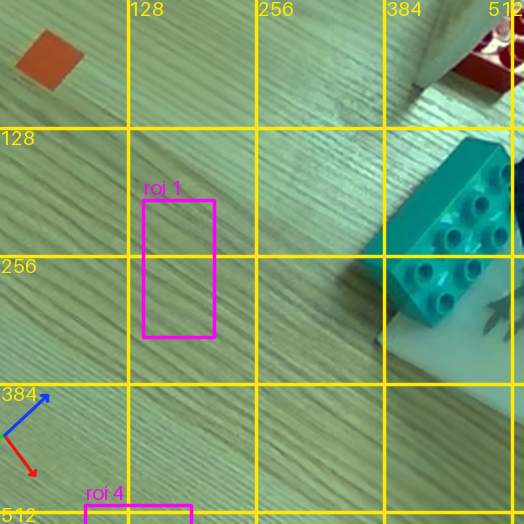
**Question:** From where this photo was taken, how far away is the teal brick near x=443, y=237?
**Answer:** The camera is separated from the teal brick near x=443, y=237 by 284 mm.

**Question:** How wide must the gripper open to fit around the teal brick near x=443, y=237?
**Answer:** From the image, the width of the teal brick near x=443, y=237 is estimated at 38 mm.

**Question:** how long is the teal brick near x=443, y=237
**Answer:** The real-world length of the teal brick near x=443, y=237 comes to approximately 68 mm.

